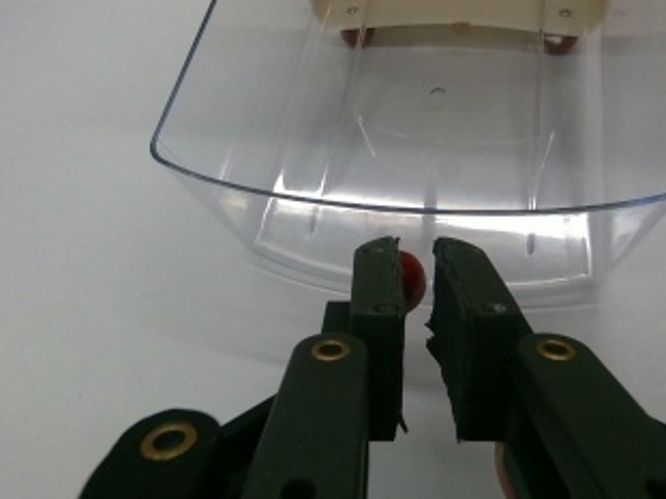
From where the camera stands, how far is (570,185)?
0.162 m

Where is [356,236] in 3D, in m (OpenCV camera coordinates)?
(0.009, -0.005, 0.169)

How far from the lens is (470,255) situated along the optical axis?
0.095m

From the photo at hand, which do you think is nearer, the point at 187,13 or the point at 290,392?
the point at 290,392

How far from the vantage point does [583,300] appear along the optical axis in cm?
13.7

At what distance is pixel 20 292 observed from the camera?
7.37 inches

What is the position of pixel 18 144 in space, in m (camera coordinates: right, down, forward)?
(-0.153, -0.051, 0.241)

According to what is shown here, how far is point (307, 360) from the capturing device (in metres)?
0.070

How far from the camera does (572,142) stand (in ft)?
0.564

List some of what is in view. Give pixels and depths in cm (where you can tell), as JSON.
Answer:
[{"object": "red knob", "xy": [414, 275], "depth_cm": 10.4}, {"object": "clear drawer", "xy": [422, 129]}]

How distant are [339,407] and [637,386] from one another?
0.105m

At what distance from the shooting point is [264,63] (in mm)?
240

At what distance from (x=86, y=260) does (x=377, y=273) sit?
0.471ft

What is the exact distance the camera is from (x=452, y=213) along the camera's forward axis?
16.1cm

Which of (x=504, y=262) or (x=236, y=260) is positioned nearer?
(x=504, y=262)

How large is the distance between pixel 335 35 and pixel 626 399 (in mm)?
229

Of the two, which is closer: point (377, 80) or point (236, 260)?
point (236, 260)

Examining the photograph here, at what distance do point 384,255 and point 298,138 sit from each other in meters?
0.120
